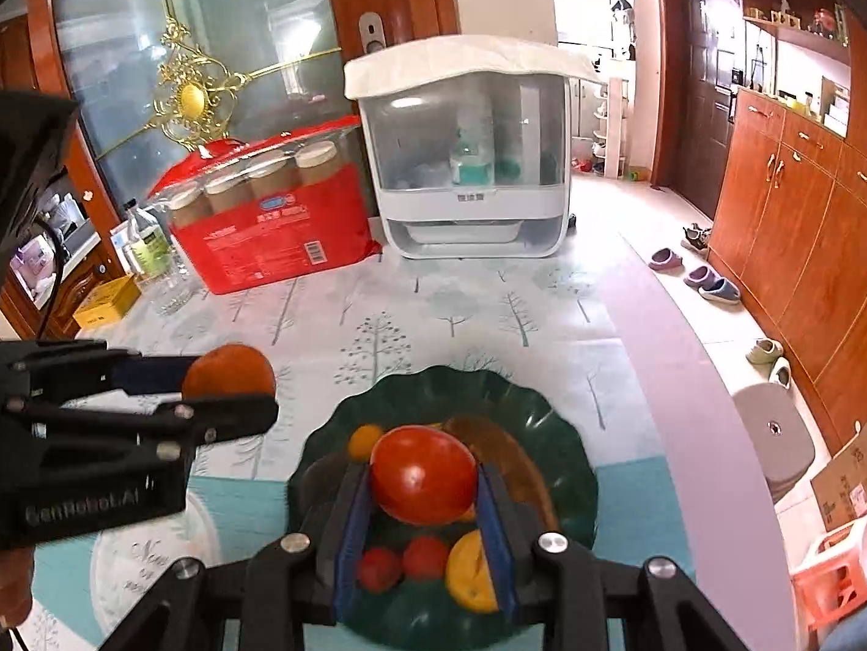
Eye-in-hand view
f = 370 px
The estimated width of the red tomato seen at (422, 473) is 3.3 centimeters.
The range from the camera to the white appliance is 36.8 centimeters.
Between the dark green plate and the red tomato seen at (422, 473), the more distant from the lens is the dark green plate.
